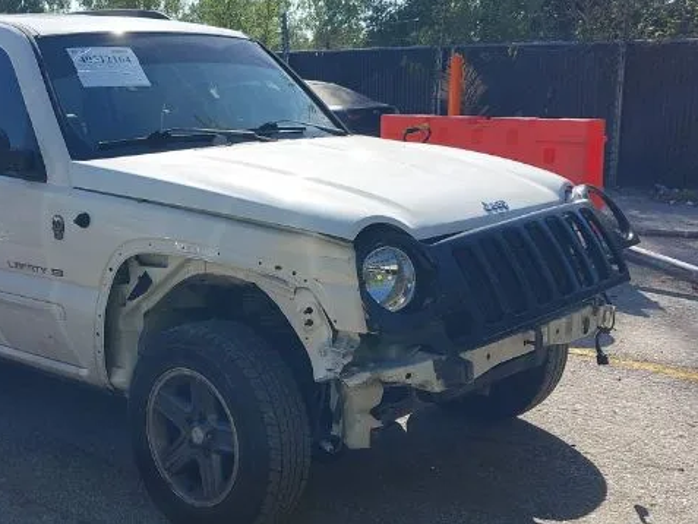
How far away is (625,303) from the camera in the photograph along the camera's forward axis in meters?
7.90

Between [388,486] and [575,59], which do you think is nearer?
[388,486]

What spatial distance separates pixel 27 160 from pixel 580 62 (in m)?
11.4

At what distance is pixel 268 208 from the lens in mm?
3787

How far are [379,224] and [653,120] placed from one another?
11085 millimetres

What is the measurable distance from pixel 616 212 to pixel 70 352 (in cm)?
256

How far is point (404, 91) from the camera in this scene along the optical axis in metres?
17.2

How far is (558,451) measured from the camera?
5049mm

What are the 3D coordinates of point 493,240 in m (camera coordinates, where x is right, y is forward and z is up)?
(0.53, 4.03, 0.08)

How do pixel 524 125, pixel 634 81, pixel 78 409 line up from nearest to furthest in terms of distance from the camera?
1. pixel 78 409
2. pixel 524 125
3. pixel 634 81

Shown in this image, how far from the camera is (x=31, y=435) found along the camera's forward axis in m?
5.24

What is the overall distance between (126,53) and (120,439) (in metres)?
1.86

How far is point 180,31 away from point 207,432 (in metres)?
2.30

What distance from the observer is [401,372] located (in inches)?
144

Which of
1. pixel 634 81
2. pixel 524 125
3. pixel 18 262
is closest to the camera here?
pixel 18 262

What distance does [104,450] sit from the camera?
199 inches

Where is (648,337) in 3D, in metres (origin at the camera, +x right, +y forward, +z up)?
(1.90, 7.01, -0.48)

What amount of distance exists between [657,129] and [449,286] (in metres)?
11.0

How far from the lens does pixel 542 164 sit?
8.97m

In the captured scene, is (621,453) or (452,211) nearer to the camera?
(452,211)

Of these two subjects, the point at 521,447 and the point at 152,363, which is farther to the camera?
the point at 521,447

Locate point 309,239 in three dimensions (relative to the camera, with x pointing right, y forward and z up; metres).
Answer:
(-0.14, 3.68, 0.08)

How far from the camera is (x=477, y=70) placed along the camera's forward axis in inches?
622
